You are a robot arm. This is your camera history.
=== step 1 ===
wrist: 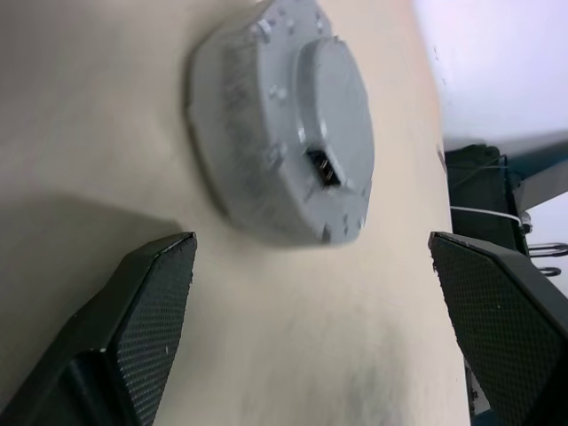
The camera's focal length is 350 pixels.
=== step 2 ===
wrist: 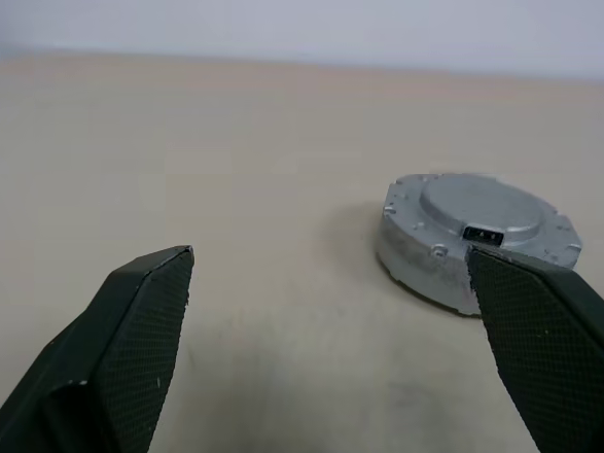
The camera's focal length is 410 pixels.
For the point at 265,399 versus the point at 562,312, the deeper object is the point at 265,399.
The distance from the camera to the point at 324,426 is 13.2 centimeters.
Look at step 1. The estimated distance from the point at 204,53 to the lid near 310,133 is 3.7 centimeters.
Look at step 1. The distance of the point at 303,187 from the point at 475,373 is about 6.1 centimeters.
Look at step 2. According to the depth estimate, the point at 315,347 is 16.0 centimeters from the camera.
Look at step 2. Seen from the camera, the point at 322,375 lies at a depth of 14.8 centimeters.
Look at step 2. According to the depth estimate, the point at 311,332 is 16.6 centimeters from the camera.
